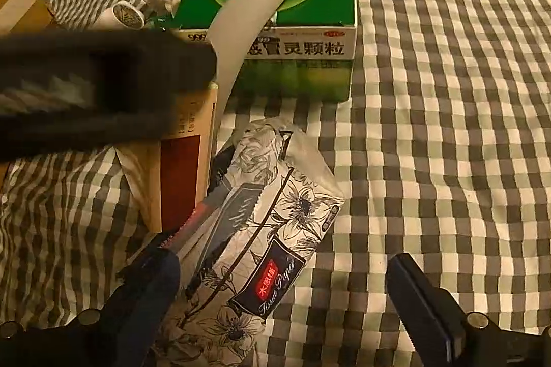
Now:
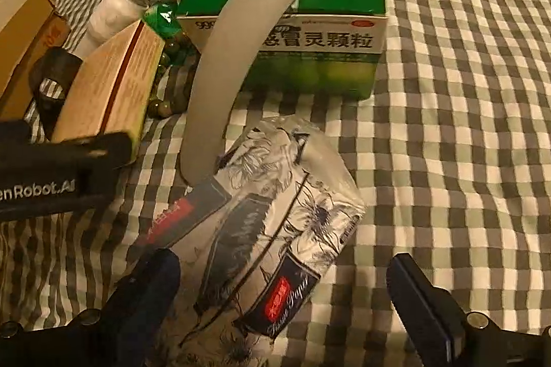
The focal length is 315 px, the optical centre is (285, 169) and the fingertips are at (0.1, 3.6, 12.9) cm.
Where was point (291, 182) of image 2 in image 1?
[277, 176]
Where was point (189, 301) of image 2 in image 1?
[186, 283]
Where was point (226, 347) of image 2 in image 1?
[222, 327]
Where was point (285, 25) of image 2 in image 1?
[265, 36]
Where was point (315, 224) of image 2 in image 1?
[299, 213]
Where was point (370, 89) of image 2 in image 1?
[347, 92]
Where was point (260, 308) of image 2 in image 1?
[252, 288]
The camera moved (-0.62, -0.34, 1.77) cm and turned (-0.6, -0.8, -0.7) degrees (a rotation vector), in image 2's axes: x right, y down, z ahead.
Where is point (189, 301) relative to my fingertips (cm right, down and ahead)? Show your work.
In image 1: (186, 283)
Lens distortion: too large to triangulate
Depth ≈ 11.6 cm
Right of the camera ≈ -3.9 cm
Down from the camera ≈ 5.4 cm
Offset = (right, down, depth) − fingertips = (-3.9, 5.4, 11.6) − (0.1, 3.6, 12.9) = (-4.0, 1.8, -1.3) cm
Between the fingers? maybe
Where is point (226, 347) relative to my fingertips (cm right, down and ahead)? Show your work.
In image 1: (222, 327)
Lens distortion: too large to triangulate
Depth ≈ 11.3 cm
Right of the camera ≈ -2.4 cm
Down from the camera ≈ 7.3 cm
Offset = (right, down, depth) − fingertips = (-2.4, 7.3, 11.3) − (0.1, 3.6, 12.9) = (-2.5, 3.7, -1.6) cm
Between the fingers? no
